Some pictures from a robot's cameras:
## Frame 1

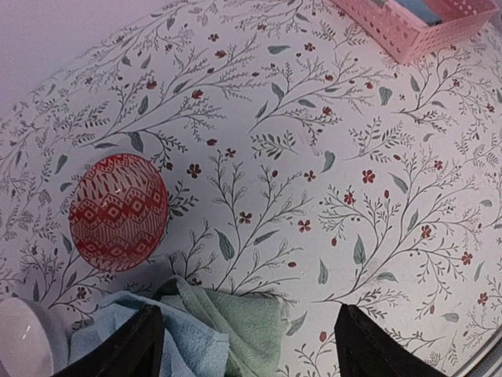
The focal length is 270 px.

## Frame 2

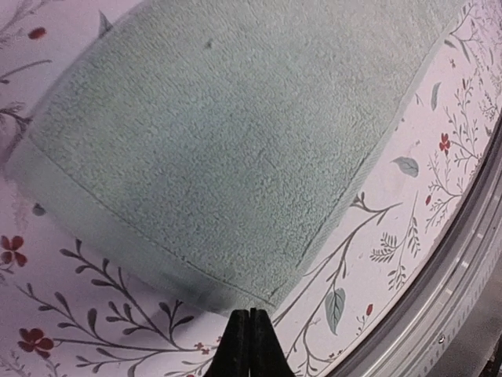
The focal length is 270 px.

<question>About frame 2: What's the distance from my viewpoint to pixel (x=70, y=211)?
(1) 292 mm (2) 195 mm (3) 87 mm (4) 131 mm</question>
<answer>3</answer>
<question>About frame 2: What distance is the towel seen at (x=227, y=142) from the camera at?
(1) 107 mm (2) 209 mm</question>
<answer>1</answer>
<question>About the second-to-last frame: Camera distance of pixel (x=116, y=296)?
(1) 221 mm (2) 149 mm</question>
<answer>1</answer>
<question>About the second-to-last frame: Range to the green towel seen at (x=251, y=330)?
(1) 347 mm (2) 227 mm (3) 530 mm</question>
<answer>2</answer>
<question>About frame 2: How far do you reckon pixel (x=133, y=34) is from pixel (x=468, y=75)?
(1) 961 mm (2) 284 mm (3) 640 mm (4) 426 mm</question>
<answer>2</answer>
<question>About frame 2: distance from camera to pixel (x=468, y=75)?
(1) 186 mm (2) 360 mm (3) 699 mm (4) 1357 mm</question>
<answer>1</answer>
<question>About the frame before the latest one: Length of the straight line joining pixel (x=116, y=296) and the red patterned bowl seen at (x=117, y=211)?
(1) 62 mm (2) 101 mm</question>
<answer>2</answer>
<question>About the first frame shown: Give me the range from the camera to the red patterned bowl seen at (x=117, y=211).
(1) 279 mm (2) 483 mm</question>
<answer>1</answer>
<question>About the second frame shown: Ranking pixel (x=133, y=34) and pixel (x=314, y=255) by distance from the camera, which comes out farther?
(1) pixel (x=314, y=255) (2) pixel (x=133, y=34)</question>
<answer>1</answer>
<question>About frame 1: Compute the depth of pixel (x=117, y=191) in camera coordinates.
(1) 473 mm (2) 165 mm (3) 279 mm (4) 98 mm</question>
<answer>3</answer>
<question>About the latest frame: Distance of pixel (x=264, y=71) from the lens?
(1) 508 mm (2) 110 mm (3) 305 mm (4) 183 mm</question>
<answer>2</answer>
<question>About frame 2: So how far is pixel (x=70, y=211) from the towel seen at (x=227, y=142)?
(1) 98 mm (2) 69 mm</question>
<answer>2</answer>
